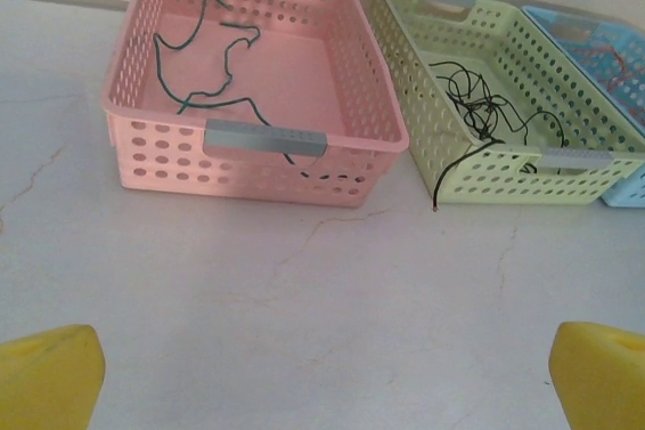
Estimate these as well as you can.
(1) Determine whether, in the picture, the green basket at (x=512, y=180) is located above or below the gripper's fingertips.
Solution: above
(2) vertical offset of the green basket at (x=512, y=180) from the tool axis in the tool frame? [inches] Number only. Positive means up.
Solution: -3.9
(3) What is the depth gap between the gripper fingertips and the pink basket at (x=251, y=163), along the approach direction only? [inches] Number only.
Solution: 8.7
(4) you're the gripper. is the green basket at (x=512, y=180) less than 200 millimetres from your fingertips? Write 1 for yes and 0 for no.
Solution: 0
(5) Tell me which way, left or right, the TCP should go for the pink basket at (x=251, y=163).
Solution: left
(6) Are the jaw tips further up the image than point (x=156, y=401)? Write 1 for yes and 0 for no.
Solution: 1
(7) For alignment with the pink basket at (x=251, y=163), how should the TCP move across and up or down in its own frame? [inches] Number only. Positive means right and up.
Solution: (-2.0, -2.2)
